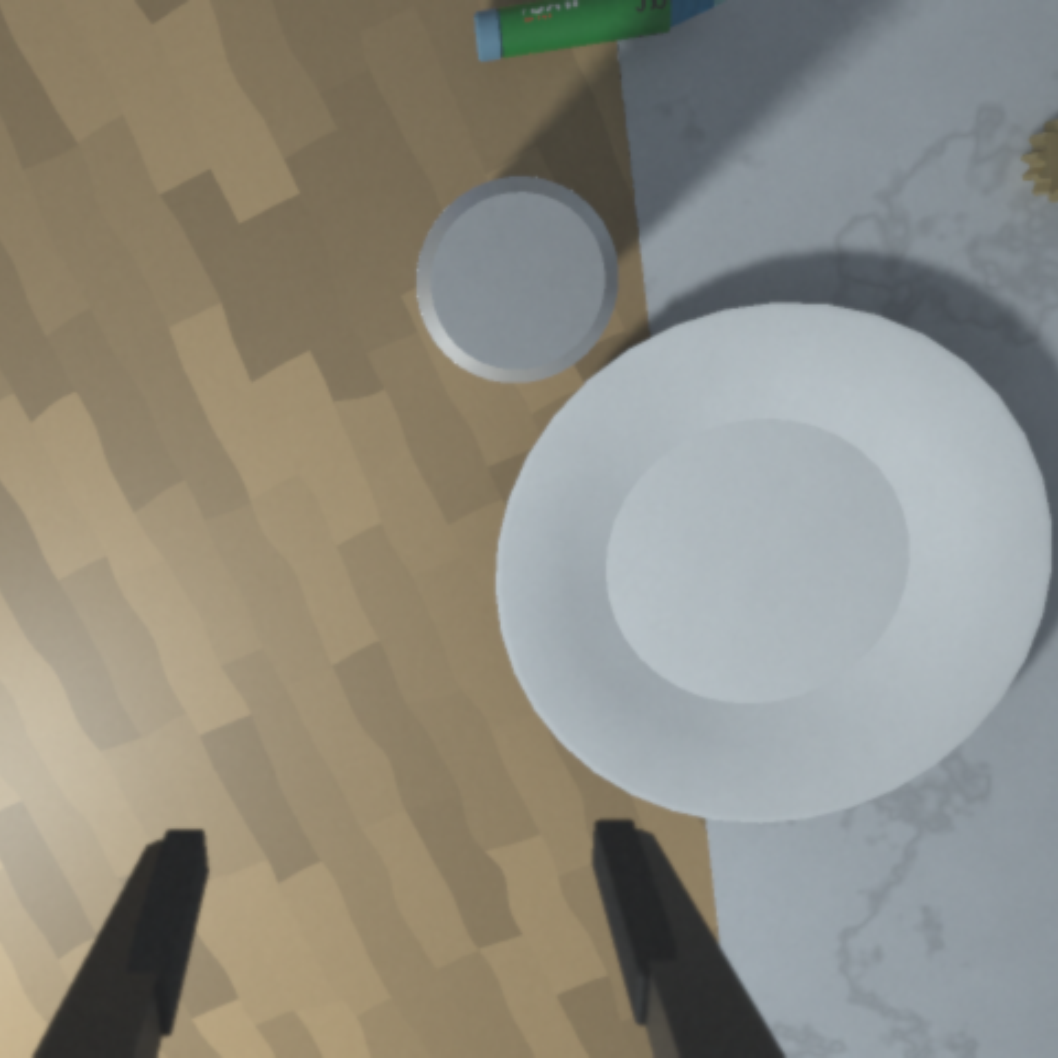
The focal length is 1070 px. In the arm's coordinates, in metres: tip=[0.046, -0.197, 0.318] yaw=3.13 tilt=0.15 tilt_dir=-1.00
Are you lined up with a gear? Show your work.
Gear: at (1056, 164)
Going straight down, the gripper lands at: (450, 455)
Gap right in the picture ≈ 0.212 m
Gap up in the picture ≈ 0.105 m
Picture right, in the arm's axes = (cos(yaw), sin(yaw)) = (cos(3.13), sin(3.13)) = (-1.000, 0.012)
Picture up, in the arm's axes = (-sin(yaw), cos(yaw)) = (-0.012, -1.000)
Move = gap right × picture right + gap up × picture up = 0.212 × (-1.000, 0.012) + 0.105 × (-0.012, -1.000) = (-0.213, -0.102) m
Target = tip + move = (0.046, -0.197) + (-0.213, -0.102) = (-0.167, -0.299) m
Distance to move = √((-0.213)² + (-0.102)²) = 0.236 m
Lined up (within 0.02 m)? 0.236 ≥ 0.02, so no
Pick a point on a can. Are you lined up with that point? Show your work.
Can: at (516, 278)
Going straight down, the gripper lands at: (450, 455)
Gap right in the picture ≈ 0.021 m
Gap up in the picture ≈ 0.072 m
Picture right, in the arm's axes = (cos(yaw), sin(yaw)) = (cos(3.13), sin(3.13)) = (-1.000, 0.012)
Picture up, in the arm's axes = (-sin(yaw), cos(yaw)) = (-0.012, -1.000)
Move = gap right × picture right + gap up × picture up = 0.021 × (-1.000, 0.012) + 0.072 × (-0.012, -1.000) = (-0.022, -0.072) m
Target = tip + move = (0.046, -0.197) + (-0.022, -0.072) = (0.024, -0.269) m
Distance to move = √((-0.022)² + (-0.072)²) = 0.075 m
Lined up (within 0.02 m)? 0.075 ≥ 0.02, so no
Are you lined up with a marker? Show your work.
Marker: at (576, 23)
Going straight down, the gripper lands at: (450, 455)
Gap right in the picture ≈ 0.044 m
Gap up in the picture ≈ 0.155 m
Picture right, in the arm's axes = (cos(yaw), sin(yaw)) = (cos(3.13), sin(3.13)) = (-1.000, 0.012)
Picture up, in the arm's axes = (-sin(yaw), cos(yaw)) = (-0.012, -1.000)
Move = gap right × picture right + gap up × picture up = 0.044 × (-1.000, 0.012) + 0.155 × (-0.012, -1.000) = (-0.046, -0.154) m
Target = tip + move = (0.046, -0.197) + (-0.046, -0.154) = (0.000, -0.351) m
Distance to move = √((-0.046)² + (-0.154)²) = 0.161 m
Lined up (within 0.02 m)? 0.161 ≥ 0.02, so no
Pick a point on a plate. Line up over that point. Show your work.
Plate: at (774, 563)
Going straight down, the gripper lands at: (450, 455)
Gap right in the picture ≈ 0.128 m
Gap up in the picture ≈ -0.042 m
Picture right, in the arm's axes = (cos(yaw), sin(yaw)) = (cos(3.13), sin(3.13)) = (-1.000, 0.012)
Picture up, in the arm's axes = (-sin(yaw), cos(yaw)) = (-0.012, -1.000)
Move = gap right × picture right + gap up × picture up = 0.128 × (-1.000, 0.012) + (-0.042) × (-0.012, -1.000) = (-0.127, 0.044) m
Target = tip + move = (0.046, -0.197) + (-0.127, 0.044) = (-0.081, -0.153) m
Distance to move = √((-0.127)² + 0.044²) = 0.134 m
Lined up before the move (within 0.02 m)? 0.134 ≥ 0.02, so no
